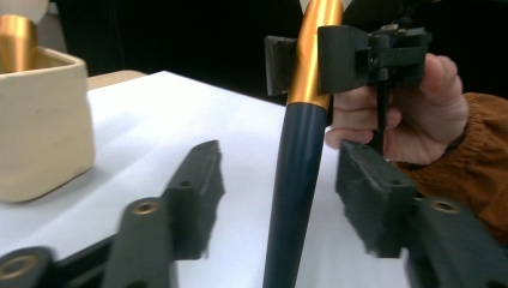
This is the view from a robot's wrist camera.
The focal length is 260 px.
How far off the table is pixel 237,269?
0 mm
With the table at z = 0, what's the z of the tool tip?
123 mm
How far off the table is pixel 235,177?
0 mm
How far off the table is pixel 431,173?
79 mm
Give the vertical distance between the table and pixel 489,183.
87 mm
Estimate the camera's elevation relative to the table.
181 mm
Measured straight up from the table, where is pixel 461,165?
94 mm
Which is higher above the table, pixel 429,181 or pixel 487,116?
Pixel 487,116
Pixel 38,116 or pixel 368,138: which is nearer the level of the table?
Pixel 38,116
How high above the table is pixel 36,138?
61 mm
